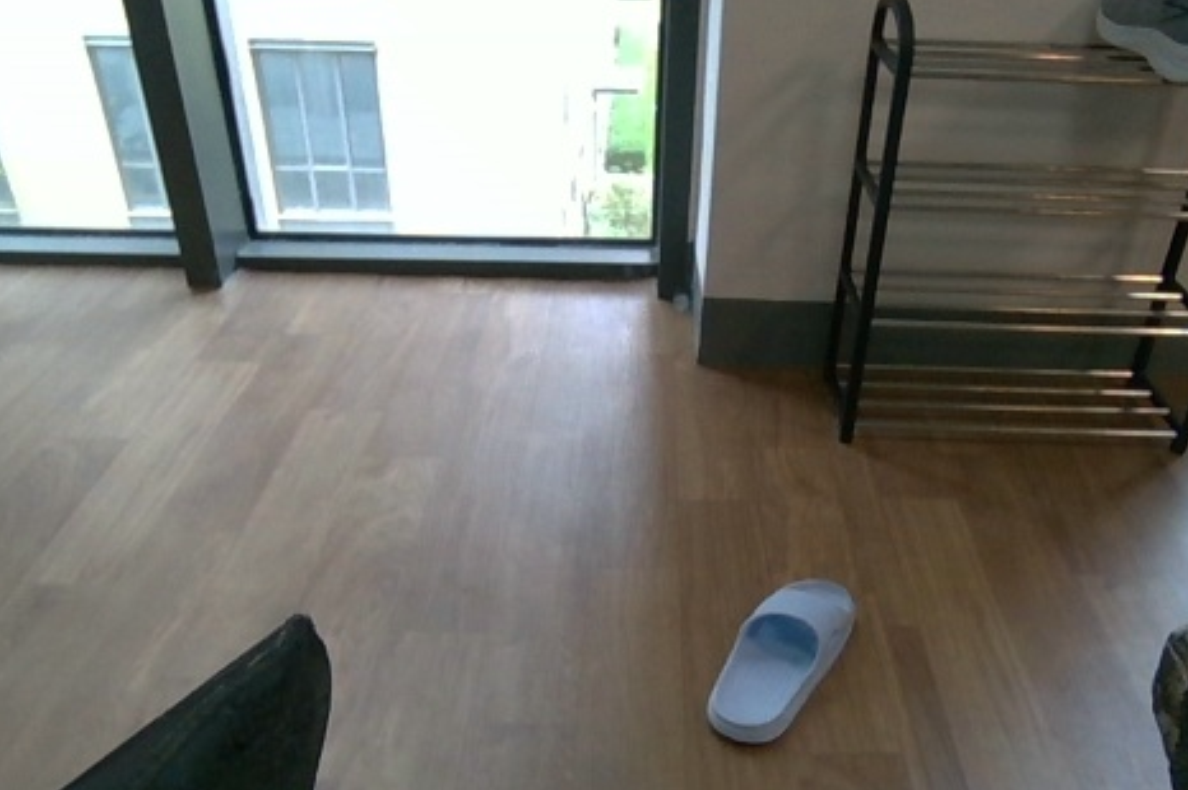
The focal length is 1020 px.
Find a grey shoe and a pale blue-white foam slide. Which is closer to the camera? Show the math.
Grey shoe: pixel (1166, 11), depth ≈ 109.7 cm
Pale blue-white foam slide: pixel (799, 628), depth ≈ 94.2 cm
Comparison: 94.2 < 109.7
Closer to the camera: pale blue-white foam slide
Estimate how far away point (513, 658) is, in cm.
94.9
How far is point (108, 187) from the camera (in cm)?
207.0
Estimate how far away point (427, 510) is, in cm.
115.2
